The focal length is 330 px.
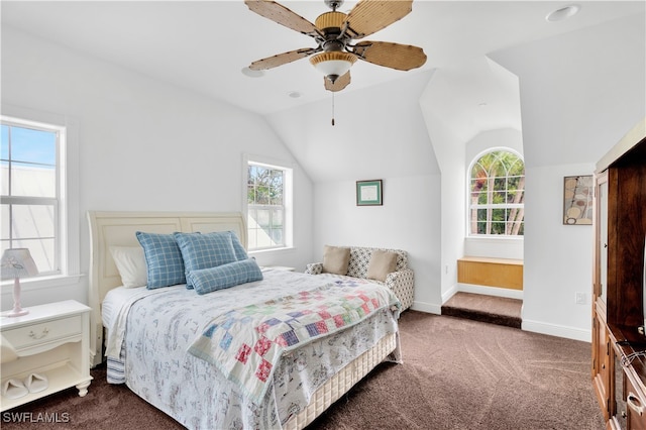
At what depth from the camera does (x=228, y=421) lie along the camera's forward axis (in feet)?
5.69

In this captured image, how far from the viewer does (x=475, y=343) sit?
3.41 meters

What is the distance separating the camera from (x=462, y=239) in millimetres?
5375

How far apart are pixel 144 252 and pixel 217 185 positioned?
4.57 feet

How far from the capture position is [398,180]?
4746mm

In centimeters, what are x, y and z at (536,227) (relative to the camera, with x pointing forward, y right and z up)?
(366, 234, -14)

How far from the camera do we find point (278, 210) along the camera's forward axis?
5.12m

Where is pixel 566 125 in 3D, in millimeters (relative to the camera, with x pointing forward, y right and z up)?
(3191, 2337, 856)

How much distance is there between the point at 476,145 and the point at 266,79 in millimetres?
3625

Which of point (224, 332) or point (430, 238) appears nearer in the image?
point (224, 332)

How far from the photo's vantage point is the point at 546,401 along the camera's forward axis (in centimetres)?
236

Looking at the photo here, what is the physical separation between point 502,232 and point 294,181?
11.0ft

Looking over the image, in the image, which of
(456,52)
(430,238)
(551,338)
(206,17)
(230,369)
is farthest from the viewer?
(430,238)

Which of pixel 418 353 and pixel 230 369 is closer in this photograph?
pixel 230 369

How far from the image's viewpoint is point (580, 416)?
217 centimetres

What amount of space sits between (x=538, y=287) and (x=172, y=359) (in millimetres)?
3683

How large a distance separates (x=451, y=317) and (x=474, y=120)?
269 centimetres

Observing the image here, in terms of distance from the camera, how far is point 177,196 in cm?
361

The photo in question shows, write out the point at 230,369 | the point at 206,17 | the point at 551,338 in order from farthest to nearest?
the point at 551,338, the point at 206,17, the point at 230,369

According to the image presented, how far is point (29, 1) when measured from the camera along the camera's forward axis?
2.19 meters

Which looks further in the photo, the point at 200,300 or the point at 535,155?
the point at 535,155

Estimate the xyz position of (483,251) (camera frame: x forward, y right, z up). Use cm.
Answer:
(531, 257, -59)

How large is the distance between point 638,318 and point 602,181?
0.82 metres
